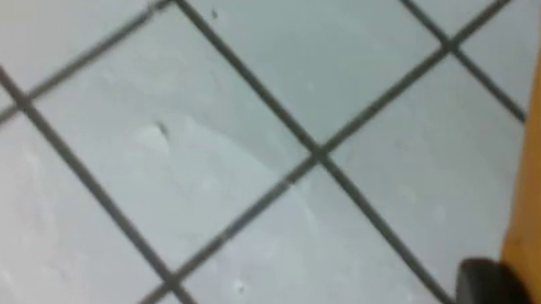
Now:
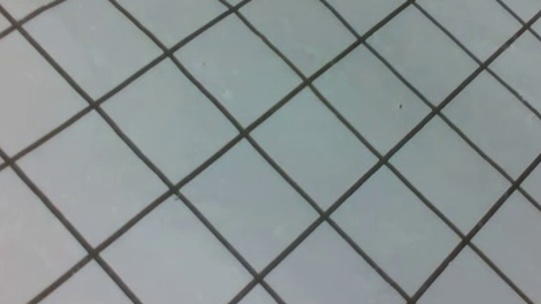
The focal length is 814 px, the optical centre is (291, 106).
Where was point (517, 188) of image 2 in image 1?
out of view
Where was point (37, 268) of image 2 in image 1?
out of view
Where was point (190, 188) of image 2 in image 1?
out of view
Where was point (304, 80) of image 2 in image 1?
out of view
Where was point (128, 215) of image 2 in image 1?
out of view
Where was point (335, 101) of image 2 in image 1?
out of view
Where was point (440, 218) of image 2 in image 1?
out of view
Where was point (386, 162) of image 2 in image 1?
out of view
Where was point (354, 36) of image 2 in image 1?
out of view
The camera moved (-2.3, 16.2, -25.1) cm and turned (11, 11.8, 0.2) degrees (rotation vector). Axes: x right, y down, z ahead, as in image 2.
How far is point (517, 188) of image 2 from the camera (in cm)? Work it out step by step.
Match in image 1: out of view, so can't triangulate
Depth ~ 36.3 cm
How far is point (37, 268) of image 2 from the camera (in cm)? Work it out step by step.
Match in image 1: out of view, so can't triangulate
Depth ~ 29.3 cm
